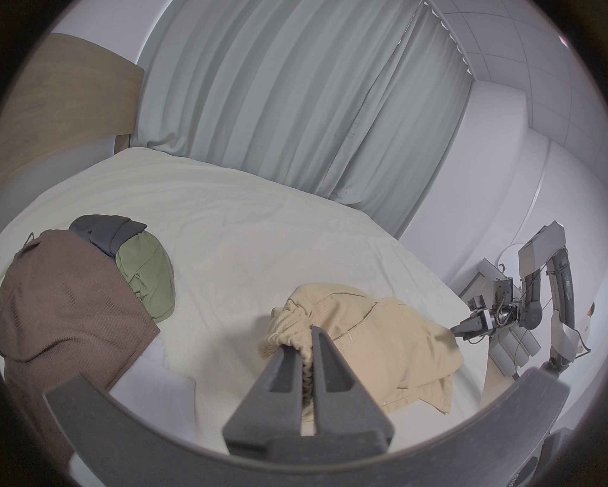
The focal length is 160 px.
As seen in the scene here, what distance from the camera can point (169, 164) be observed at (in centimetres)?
58.8

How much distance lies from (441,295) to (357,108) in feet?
4.368

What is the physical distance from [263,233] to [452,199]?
214.3 centimetres

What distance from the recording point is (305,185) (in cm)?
128.5

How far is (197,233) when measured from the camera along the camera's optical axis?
328 mm

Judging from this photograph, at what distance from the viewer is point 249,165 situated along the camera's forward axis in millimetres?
1019

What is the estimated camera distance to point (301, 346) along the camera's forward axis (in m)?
0.071

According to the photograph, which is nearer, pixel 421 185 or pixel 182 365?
pixel 182 365

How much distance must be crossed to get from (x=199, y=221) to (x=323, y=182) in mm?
1088

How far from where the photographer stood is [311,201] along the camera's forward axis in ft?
3.379

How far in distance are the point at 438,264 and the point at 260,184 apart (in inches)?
80.86

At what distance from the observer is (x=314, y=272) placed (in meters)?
0.395

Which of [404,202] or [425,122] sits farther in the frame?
[404,202]

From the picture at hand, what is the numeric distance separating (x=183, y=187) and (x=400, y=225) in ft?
7.101

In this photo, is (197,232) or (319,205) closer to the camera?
(197,232)

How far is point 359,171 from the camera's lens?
1.297m

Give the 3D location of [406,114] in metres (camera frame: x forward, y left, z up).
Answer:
(1.067, -0.907, 1.141)

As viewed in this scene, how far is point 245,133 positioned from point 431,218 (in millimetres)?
2090

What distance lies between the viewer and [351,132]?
41.74 inches

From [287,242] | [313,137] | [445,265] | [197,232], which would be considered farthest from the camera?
[445,265]

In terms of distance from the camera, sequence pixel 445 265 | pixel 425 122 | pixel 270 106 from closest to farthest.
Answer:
pixel 270 106
pixel 425 122
pixel 445 265

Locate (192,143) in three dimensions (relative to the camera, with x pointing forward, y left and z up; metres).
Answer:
(0.782, 0.679, 0.611)

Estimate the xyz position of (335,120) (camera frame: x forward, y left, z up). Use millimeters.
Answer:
(1005, -228, 888)
